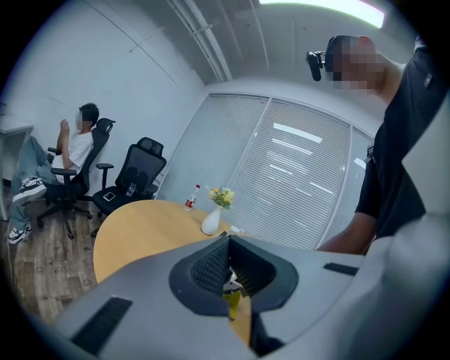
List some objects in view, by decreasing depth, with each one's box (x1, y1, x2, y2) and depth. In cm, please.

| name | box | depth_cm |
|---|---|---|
| black office chair | [92, 138, 167, 217] | 110.4 |
| clear plastic bottle | [184, 184, 200, 211] | 82.7 |
| yellow flower | [224, 191, 234, 204] | 67.2 |
| white vase | [201, 205, 222, 235] | 62.6 |

